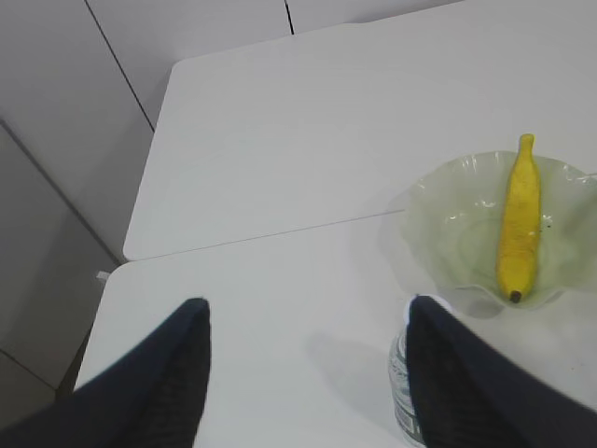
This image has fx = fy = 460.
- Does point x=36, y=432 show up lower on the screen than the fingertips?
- Yes.
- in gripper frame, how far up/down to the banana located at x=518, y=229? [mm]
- The gripper should go 124 mm down.
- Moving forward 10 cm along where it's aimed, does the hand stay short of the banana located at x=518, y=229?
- yes
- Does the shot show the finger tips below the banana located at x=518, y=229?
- Yes.
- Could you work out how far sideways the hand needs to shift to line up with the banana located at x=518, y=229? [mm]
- Something like 229 mm to the right.
